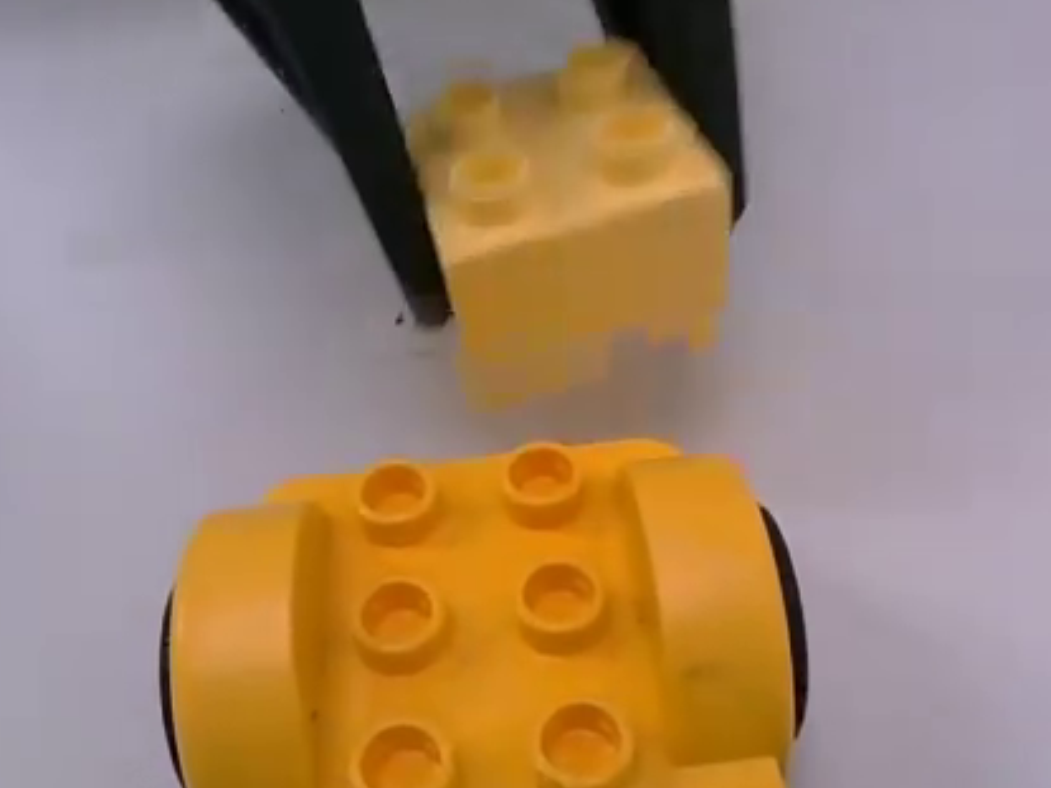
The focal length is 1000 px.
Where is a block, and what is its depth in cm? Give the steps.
Position in the image: (573, 186)
Endpoints: (439, 249), (728, 182)
Apparent size = √((728 − 439)² + (249 − 182)²) = 297 px
Physical size ≈ 3.3 cm
Depth = focal length × physical size / apparent size = 1000 × 3.3 / 297 = 11.1 cm
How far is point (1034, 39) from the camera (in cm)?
19.8
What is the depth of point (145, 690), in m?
0.12
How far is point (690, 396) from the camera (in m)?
0.14
